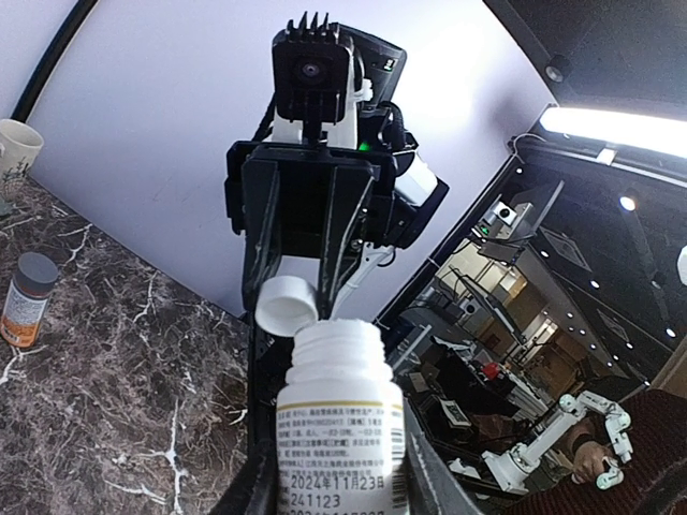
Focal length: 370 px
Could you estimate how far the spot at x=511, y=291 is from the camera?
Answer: 477.9 cm.
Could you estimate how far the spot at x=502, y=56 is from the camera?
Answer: 73.6 cm.
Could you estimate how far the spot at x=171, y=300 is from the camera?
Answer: 65.2 cm.
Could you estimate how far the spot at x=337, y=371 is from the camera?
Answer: 8.5 cm.
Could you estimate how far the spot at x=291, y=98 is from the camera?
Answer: 16.4 cm.
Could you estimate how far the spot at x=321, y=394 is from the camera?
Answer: 8.0 cm.
